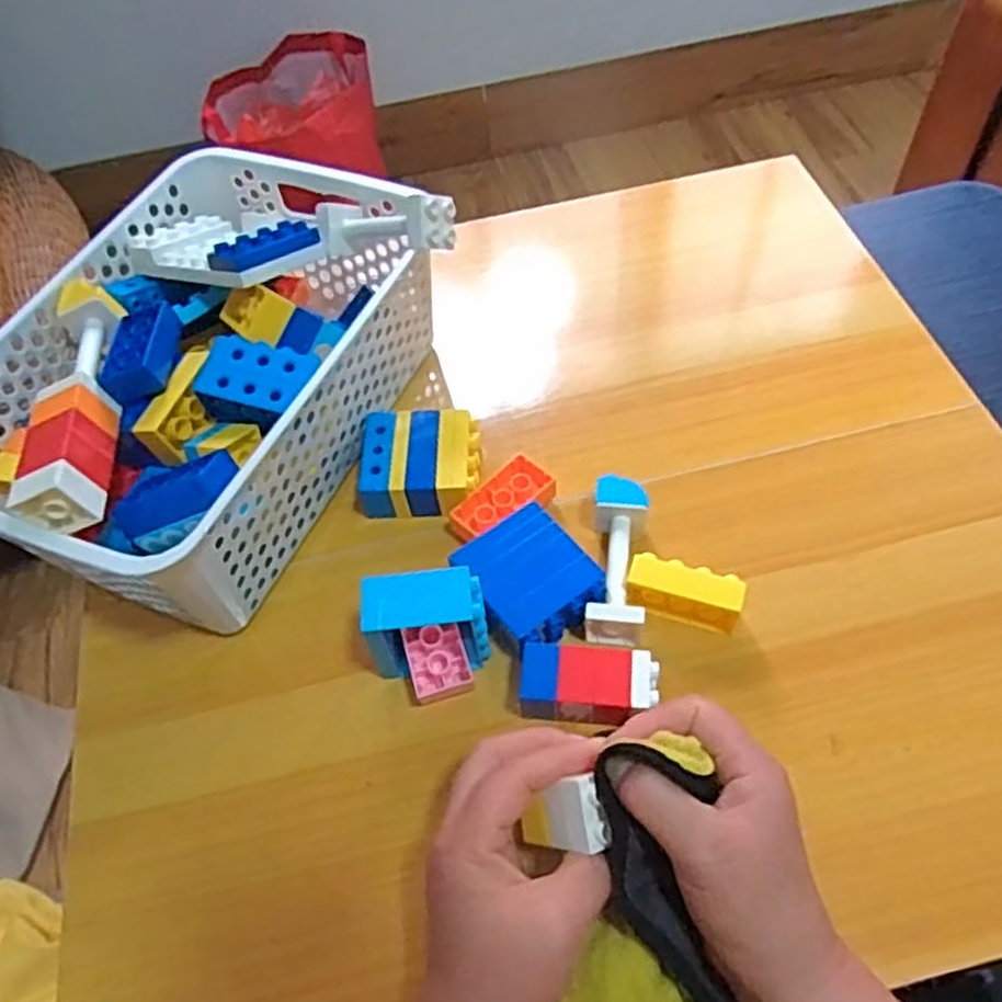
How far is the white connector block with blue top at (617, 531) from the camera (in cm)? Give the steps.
Opposite edges: (626, 478), (612, 644)
Actual size ≈ 10.0 cm
Size in the image = √((626 − 612)² + (644 − 478)²) = 167 px
Focal length ≈ 830 px
Depth = focal length × actual size / size in the image = 830 × 10.0 / 167 = 49.7 cm
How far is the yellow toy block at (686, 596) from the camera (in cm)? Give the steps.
Opposite edges: (628, 576), (744, 606)
Actual size ≈ 6.8 cm
Size in the image = √((744 − 628)² + (606 − 576)²) = 120 px
Depth = focal length × actual size / size in the image = 830 × 6.8 / 120 = 47.0 cm
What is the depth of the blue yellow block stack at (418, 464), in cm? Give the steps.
Opposite edges: (359, 463), (481, 463)
Actual size ≈ 7.9 cm
Size in the image = 481 − 359 = 122 px
Depth = focal length × actual size / size in the image = 830 × 7.9 / 122 = 53.7 cm
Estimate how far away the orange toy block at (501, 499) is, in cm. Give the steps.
Opposite edges: (459, 539), (544, 470)
Actual size ≈ 6.9 cm
Size in the image = √((544 − 459)² + (539 − 470)²) = 109 px
Depth = focal length × actual size / size in the image = 830 × 6.9 / 109 = 52.5 cm
